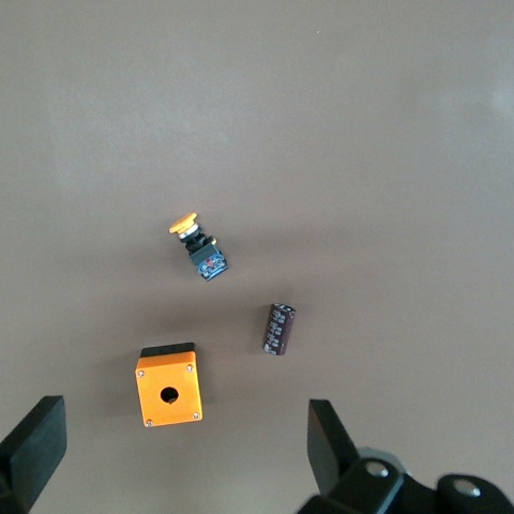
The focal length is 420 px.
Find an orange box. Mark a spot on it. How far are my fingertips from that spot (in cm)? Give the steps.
Where the fingertips would meet: at (190, 409), depth ≈ 16.4 cm
Orange box: at (166, 374), depth ≈ 49.1 cm
Forward = object depth - fingertip depth = 49.1 - 16.4 = 32.7 cm
Right of the fingertips ≈ -5.0 cm
Down from the fingertips ≈ 7.7 cm
Total distance = sqrt(forward^2 + right^2 + down^2) = sqrt(32.7^2 + (-5.0)^2 + 7.7^2) = 34.0 cm
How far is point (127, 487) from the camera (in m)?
0.588
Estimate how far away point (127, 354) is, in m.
0.548
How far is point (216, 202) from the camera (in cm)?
51.6
